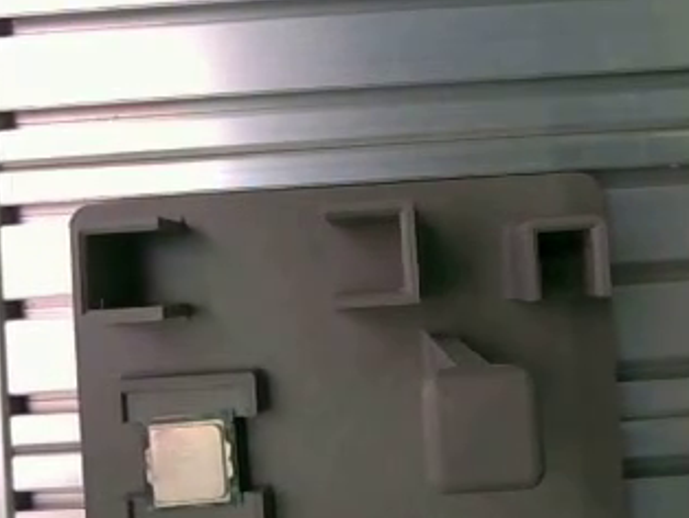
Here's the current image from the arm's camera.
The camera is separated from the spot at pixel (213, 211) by 14.1 in.
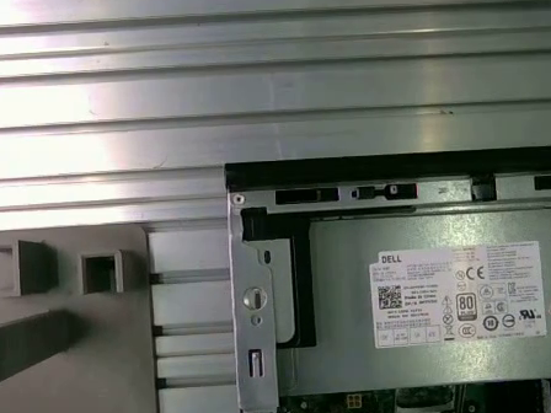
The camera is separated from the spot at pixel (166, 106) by 15.0 in.
